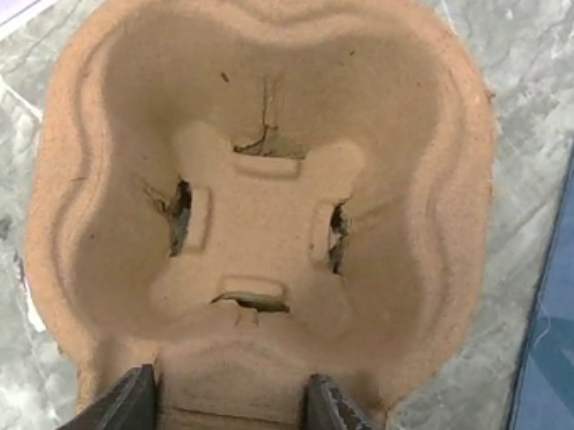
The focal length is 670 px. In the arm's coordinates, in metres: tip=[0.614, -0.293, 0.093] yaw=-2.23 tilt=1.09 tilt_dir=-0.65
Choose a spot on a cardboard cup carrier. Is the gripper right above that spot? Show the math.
Cardboard cup carrier: at (263, 154)
Spot straight below the gripper: (234, 389)
Gap right in the picture ≈ 0.004 m
Gap up in the picture ≈ 0.073 m
Picture right, in the arm's axes = (cos(yaw), sin(yaw)) = (cos(-2.23), sin(-2.23)) = (-0.612, -0.790)
Picture up, in the arm's axes = (-sin(yaw), cos(yaw)) = (0.790, -0.612)
Move = gap right × picture right + gap up × picture up = 0.004 × (-0.612, -0.790) + 0.073 × (0.790, -0.612) = (0.055, -0.048) m
Goal = tip + move = (0.614, -0.293) + (0.055, -0.048) = (0.669, -0.341) m
Distance to move = √(0.055² + (-0.048)²) = 0.073 m
Lined up (within 0.02 m)? 0.073 ≥ 0.02, so no
